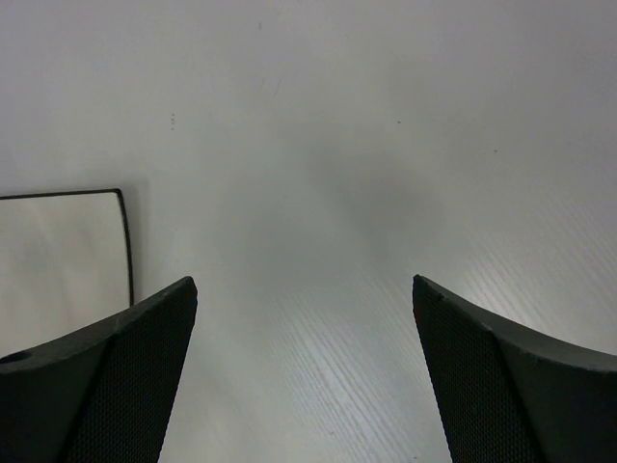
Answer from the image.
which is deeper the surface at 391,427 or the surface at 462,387 The surface at 391,427 lies farther out.
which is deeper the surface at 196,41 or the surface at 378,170 The surface at 196,41 lies farther out.
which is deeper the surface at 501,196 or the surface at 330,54 The surface at 330,54 lies farther out.
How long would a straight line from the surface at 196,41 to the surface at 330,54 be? They're about 11.9 cm apart.
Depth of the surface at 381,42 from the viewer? Depth: 26.7 cm.
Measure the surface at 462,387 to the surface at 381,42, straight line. About 24.3 cm, straight-line.
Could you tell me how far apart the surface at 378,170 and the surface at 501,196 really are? It comes to 8.1 cm.
